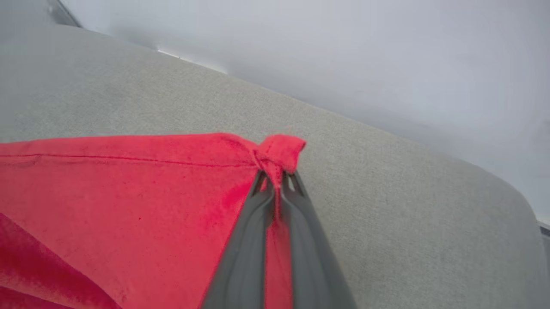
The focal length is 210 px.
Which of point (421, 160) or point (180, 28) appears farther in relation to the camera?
point (180, 28)

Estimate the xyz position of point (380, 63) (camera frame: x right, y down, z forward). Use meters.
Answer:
(0.206, -0.174, 0.406)

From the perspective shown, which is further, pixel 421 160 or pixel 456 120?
pixel 456 120

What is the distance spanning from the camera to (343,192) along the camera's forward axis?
0.932 ft

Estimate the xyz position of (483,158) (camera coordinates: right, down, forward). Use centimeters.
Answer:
(49.0, 1.4, 47.5)

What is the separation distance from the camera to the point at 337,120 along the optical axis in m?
0.35

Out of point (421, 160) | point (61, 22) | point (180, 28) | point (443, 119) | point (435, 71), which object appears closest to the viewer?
point (421, 160)

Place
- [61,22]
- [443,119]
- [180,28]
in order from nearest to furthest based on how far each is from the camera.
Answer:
[443,119]
[180,28]
[61,22]

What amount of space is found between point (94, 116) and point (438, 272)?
0.53 m

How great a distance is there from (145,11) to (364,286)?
2.537 ft

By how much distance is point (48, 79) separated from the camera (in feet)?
1.19

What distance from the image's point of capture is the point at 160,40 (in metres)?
0.63

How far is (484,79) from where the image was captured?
0.35 metres

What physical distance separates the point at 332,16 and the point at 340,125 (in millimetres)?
202

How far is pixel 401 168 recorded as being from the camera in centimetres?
30.9

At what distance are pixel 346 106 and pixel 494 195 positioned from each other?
1.069 feet

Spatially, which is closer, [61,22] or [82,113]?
[82,113]

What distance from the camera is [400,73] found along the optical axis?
0.41m

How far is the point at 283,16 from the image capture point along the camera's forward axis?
0.41m

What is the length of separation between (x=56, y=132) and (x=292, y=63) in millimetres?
454

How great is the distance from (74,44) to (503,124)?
0.89m

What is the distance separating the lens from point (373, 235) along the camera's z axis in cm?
25.9

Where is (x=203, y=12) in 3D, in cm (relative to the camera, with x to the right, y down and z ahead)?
(-16.4, -32.5, 47.9)
